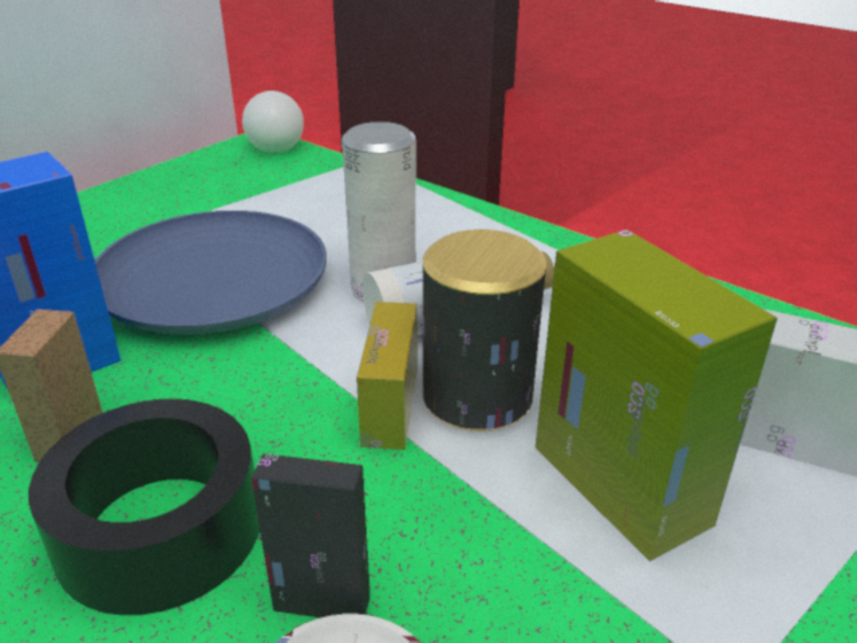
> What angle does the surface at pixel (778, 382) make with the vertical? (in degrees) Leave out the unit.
0
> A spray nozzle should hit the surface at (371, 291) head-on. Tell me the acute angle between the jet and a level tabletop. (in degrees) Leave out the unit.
1
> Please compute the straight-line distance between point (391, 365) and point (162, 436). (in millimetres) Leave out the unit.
136
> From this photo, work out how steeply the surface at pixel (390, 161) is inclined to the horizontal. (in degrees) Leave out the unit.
90
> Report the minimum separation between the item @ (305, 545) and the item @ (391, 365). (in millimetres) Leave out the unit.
105
